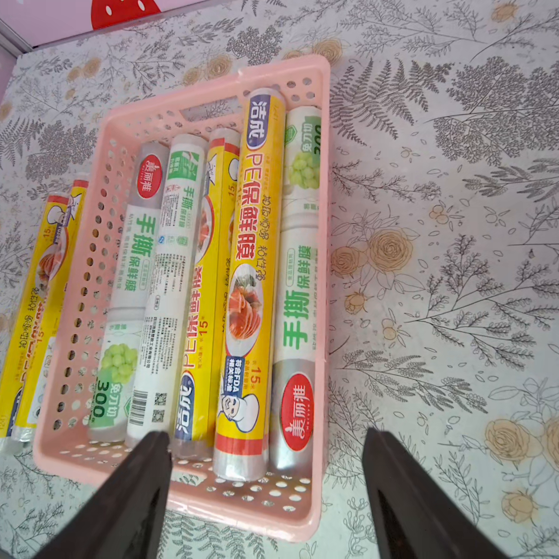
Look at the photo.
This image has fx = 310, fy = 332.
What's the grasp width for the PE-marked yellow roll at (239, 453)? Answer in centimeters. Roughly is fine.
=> Roughly 4 centimeters.
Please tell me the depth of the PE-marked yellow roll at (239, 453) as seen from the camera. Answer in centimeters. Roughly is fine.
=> The PE-marked yellow roll at (239, 453) sits about 22 centimeters away.
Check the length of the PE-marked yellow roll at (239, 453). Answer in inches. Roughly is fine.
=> Somewhere around 12 inches.
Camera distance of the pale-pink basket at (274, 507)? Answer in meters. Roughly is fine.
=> Estimated at 0.20 meters.
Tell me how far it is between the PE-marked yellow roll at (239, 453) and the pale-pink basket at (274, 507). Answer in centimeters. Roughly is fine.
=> 4 centimeters
